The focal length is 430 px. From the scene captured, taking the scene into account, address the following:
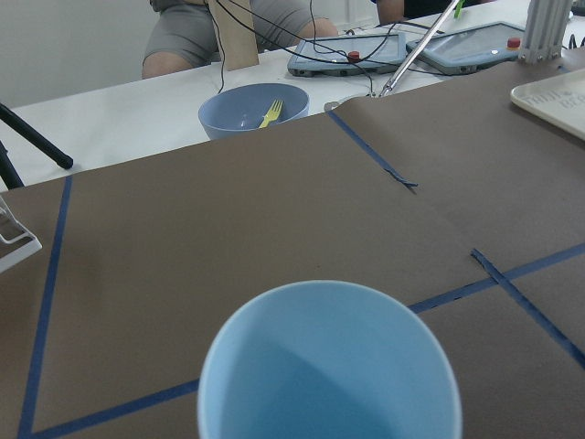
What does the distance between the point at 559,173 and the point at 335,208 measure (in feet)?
0.870

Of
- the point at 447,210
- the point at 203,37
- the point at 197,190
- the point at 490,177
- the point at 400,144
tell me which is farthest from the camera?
the point at 203,37

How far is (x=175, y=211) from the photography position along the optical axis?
50.9 centimetres

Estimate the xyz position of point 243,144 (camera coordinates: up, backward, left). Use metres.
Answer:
(0.112, -0.621, 0.072)

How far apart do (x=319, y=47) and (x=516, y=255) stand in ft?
2.989

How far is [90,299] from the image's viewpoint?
0.410 m

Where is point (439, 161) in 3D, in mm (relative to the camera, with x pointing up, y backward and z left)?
(76, -537, -185)

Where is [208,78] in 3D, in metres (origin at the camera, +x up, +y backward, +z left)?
(0.387, -1.146, 0.226)

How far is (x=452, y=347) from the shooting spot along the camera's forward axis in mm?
333

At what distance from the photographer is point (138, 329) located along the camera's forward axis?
0.377 metres

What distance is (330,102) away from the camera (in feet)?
2.969

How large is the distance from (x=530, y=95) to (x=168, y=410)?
0.649 metres

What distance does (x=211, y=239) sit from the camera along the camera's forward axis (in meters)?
0.463

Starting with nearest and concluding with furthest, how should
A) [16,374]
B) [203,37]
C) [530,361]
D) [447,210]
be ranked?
[530,361], [16,374], [447,210], [203,37]

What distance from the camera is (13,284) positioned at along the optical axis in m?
0.436

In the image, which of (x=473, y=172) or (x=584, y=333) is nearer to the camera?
(x=584, y=333)

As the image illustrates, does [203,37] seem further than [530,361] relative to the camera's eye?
Yes

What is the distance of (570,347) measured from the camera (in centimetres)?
32.3

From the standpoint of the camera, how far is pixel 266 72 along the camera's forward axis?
1131 millimetres

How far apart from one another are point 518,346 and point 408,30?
1.119 meters

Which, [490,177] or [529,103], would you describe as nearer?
[490,177]

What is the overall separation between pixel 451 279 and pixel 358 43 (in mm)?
925

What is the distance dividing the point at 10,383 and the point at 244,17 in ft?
3.344
